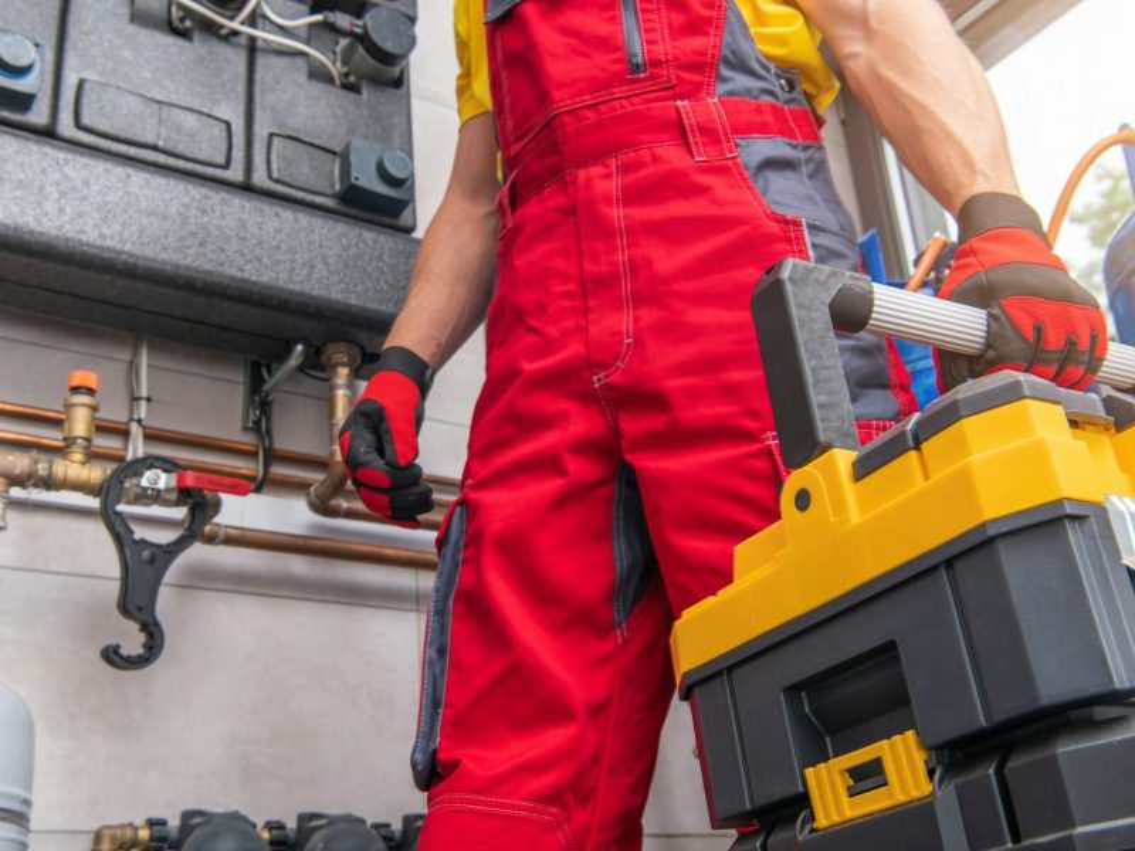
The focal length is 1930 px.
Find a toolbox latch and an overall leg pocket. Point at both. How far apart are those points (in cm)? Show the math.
Toolbox latch: at (868, 780), depth ≈ 119.1 cm
Overall leg pocket: at (439, 646), depth ≈ 176.7 cm
Gap in the image plane ≈ 30.5 cm
Depth gap = 176.7 − 119.1 = 57.6 cm
Distance = √(gap in the image plane² + depth gap²) = √(30.5² + 57.6²) = 65.2 cm
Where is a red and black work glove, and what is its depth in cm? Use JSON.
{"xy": [1020, 299], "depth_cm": 145.1}
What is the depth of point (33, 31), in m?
2.227
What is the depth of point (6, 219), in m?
2.097
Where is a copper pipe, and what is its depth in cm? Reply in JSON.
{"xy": [318, 546], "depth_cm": 233.3}
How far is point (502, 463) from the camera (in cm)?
176.3
